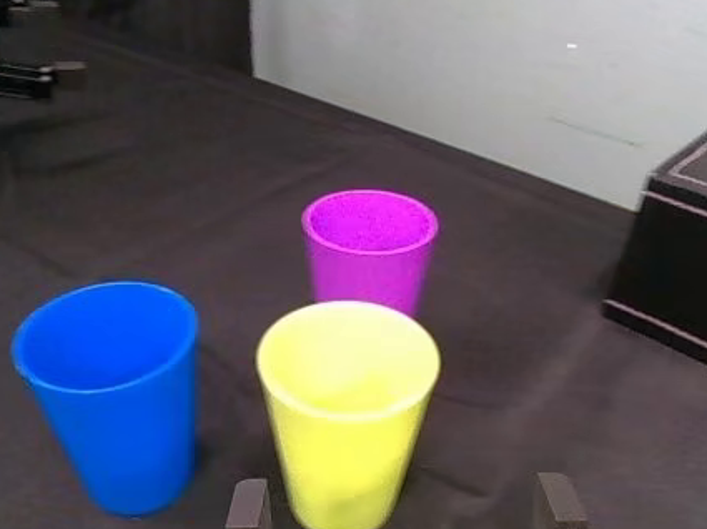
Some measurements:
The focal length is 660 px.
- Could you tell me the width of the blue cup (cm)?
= 5.5
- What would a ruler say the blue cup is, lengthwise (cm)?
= 9.1
